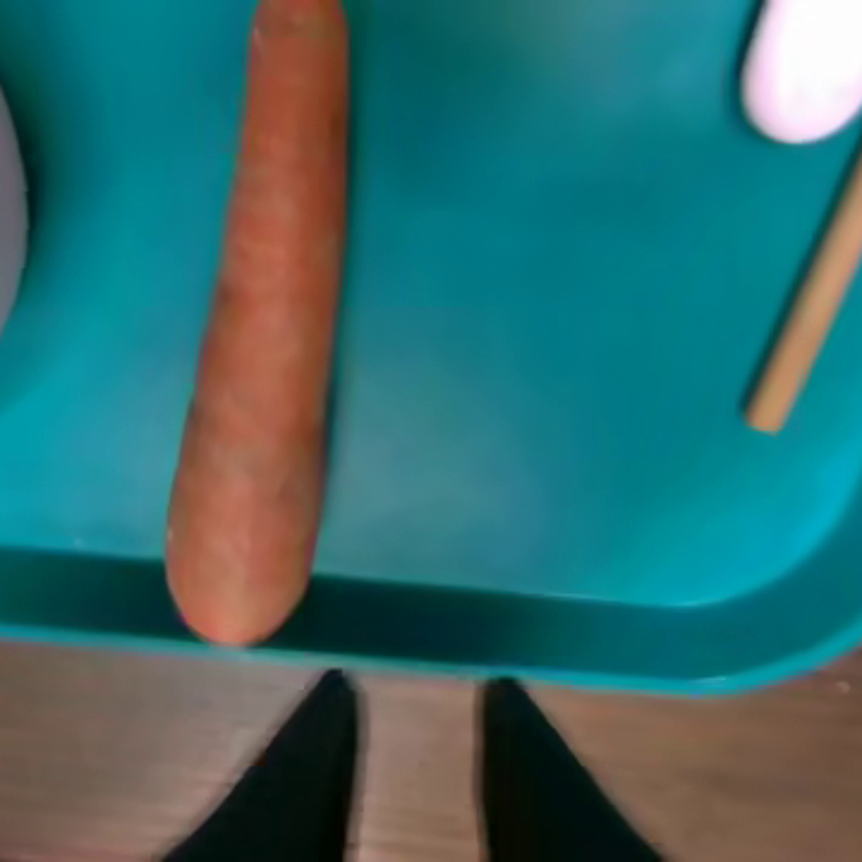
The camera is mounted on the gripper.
Imagine wiping the image blank with a sideways stroke beginning at the right border. Does the orange carrot vanish ahead of the centre point? -> No.
Hooking the orange carrot and towing it leftward across the picture would take it which way, toward the centre or away from the centre? -> Away from the centre.
